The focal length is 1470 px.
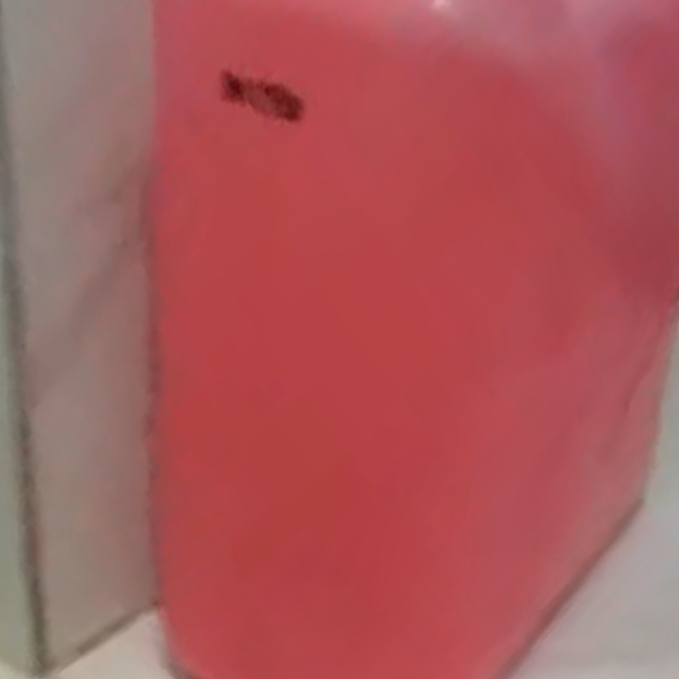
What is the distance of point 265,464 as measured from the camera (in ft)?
2.134

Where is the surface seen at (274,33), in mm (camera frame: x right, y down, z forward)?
(-23, -111, 546)

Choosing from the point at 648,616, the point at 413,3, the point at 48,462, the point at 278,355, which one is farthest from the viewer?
the point at 648,616

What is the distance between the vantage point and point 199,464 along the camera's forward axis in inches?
26.44

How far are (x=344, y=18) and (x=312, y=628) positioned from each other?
0.288 m

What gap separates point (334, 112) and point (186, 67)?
0.064m

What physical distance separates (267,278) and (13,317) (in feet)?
0.400

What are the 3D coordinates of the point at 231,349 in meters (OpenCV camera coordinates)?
(-0.045, 0.004, 0.630)

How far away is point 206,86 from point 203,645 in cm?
28.0

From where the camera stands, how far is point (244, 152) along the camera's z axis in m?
0.578

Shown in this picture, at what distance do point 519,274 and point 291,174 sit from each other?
0.322 ft

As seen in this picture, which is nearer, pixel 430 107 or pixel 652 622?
pixel 430 107

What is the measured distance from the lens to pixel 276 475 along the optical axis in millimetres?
651

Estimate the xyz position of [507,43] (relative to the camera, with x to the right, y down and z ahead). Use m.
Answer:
(0.060, -0.106, 0.533)

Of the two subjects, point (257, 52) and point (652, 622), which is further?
point (652, 622)

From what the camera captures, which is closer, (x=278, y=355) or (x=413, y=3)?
(x=413, y=3)

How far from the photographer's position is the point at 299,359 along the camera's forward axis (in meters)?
0.619

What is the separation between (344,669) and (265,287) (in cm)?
19.3

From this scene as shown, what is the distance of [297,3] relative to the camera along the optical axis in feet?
1.760

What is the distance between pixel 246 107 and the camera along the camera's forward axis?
1.858 ft

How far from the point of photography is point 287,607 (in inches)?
26.78

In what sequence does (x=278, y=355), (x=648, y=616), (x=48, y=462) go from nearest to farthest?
(x=278, y=355)
(x=48, y=462)
(x=648, y=616)

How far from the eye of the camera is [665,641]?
808 mm
